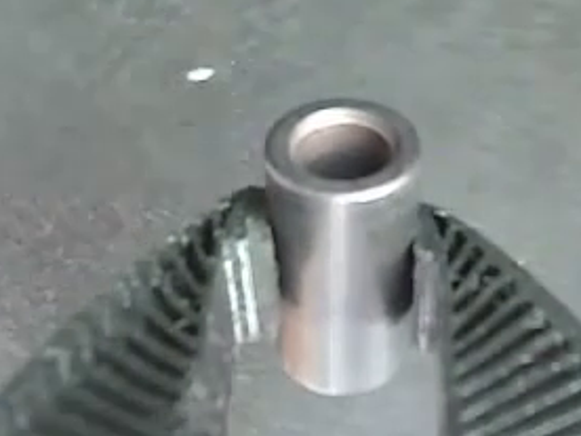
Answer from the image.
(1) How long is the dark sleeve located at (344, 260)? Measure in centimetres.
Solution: approximately 4.1 cm
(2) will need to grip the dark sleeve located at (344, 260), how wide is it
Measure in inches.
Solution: approximately 0.7 in
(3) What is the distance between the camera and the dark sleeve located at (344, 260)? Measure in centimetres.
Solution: approximately 11.8 cm
